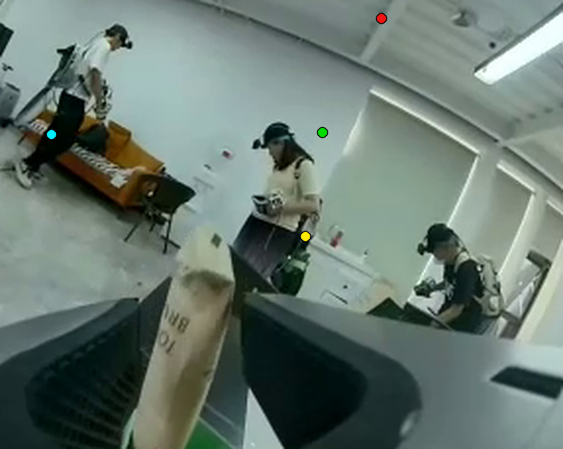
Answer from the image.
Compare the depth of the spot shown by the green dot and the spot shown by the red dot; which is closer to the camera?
Going with the spot shown by the red dot.
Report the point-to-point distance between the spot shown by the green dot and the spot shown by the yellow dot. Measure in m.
My estimate is 1.7 m.
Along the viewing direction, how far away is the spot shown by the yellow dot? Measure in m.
About 2.0 m.
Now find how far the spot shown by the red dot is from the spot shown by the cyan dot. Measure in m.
3.0 m or so.
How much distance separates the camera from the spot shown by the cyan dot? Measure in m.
Looks like 1.9 m.
